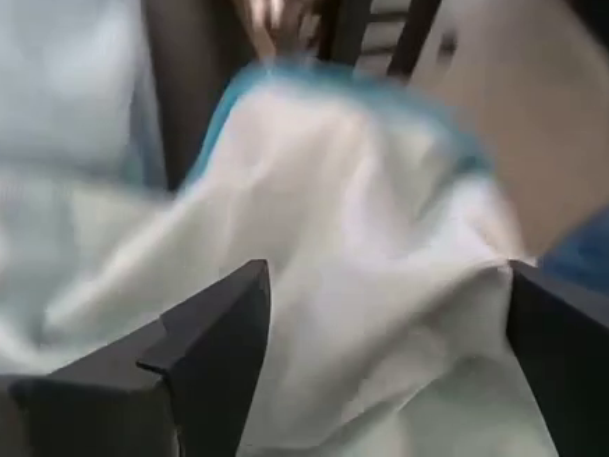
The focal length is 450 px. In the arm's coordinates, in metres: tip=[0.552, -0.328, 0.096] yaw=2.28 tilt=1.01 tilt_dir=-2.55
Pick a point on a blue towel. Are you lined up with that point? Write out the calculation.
Blue towel: pixel (356, 206)
Spot straight below the gripper: (386, 289)
Error right in the picture ≈ -0.009 m
Error up in the picture ≈ 0.017 m
Picture right, in the arm's axes = (cos(yaw), sin(yaw)) = (cos(2.28), sin(2.28)) = (-0.651, 0.759)
Picture up, in the arm's axes = (-sin(yaw), cos(yaw)) = (-0.759, -0.651)
Move = error right * picture right + error up * picture up = -0.009 * (-0.651, 0.759) + 0.017 * (-0.759, -0.651) = (-0.007, -0.018) m
Goal = tip + move = (0.552, -0.328) + (-0.007, -0.018) = (0.545, -0.346) m
Distance to move = sqrt((-0.007)^2 + (-0.018)^2) = 0.019 m
Lined up (within 0.02 m)? 0.019 < 0.02, so yes
